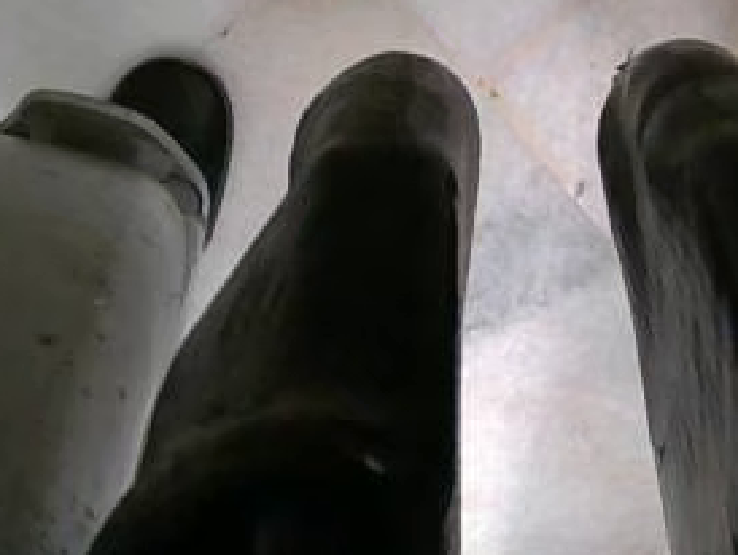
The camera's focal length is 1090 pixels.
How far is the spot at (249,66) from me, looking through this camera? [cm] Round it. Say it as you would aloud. Sixty-two centimetres
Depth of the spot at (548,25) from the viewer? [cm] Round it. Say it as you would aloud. Sixty-three centimetres
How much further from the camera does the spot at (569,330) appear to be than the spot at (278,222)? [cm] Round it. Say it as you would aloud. Fifty-eight centimetres
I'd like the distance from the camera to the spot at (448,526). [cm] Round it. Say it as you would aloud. Eight centimetres
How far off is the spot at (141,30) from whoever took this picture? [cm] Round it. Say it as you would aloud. Sixty-one centimetres
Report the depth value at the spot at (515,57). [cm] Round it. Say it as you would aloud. Sixty-three centimetres
